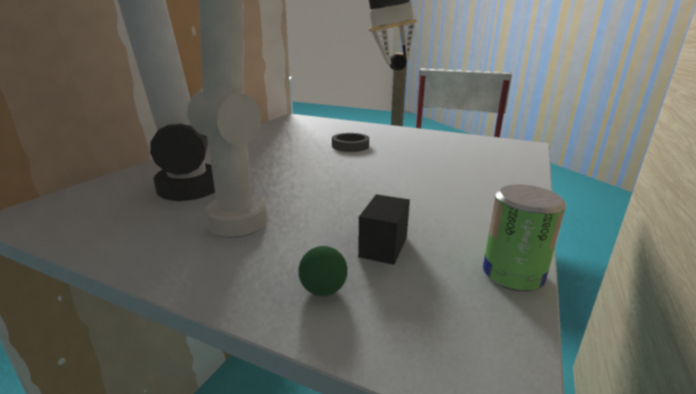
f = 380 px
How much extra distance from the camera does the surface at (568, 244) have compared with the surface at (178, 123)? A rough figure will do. about 1340 mm
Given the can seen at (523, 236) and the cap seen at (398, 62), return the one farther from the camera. the cap
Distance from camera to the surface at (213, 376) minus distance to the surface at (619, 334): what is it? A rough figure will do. about 328 mm
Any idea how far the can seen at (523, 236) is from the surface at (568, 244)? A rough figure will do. about 1848 mm
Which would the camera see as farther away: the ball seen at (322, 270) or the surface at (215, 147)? the surface at (215, 147)
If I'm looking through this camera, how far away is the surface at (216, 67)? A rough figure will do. about 479 mm
